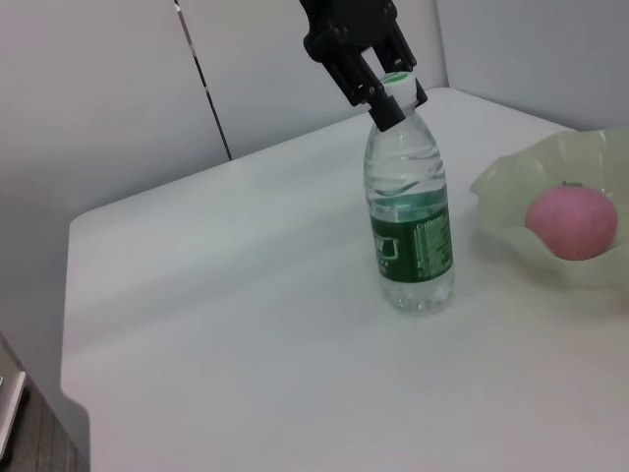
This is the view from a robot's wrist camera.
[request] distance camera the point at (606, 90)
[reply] It's 25.3 in away.
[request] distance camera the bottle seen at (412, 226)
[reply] It's 16.9 in away.
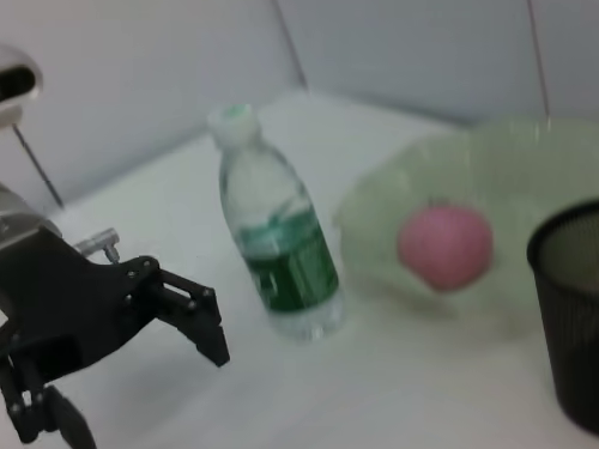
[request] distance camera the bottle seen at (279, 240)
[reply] It's 18.8 in away.
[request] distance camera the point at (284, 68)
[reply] It's 38.7 in away.
